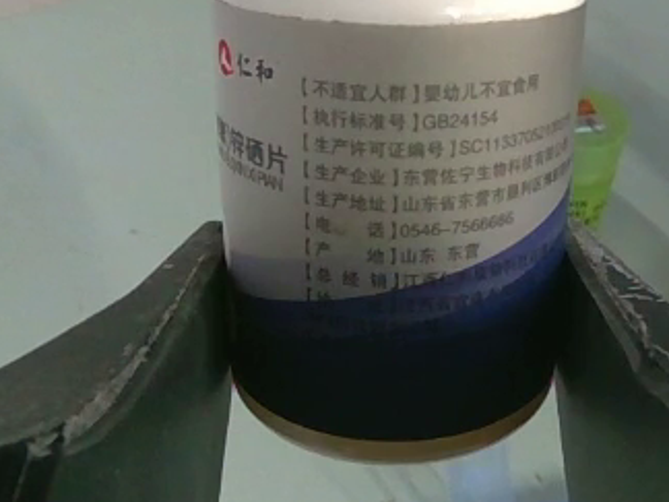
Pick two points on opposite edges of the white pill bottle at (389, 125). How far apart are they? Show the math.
Actual span ≈ 4.6 cm
Endpoints: (216, 122), (571, 129)
Span in pixels = √((571 − 216)² + (129 − 122)²) = 355 px
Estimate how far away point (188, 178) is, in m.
0.537
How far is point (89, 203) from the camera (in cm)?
51.7
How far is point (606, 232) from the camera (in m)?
0.533
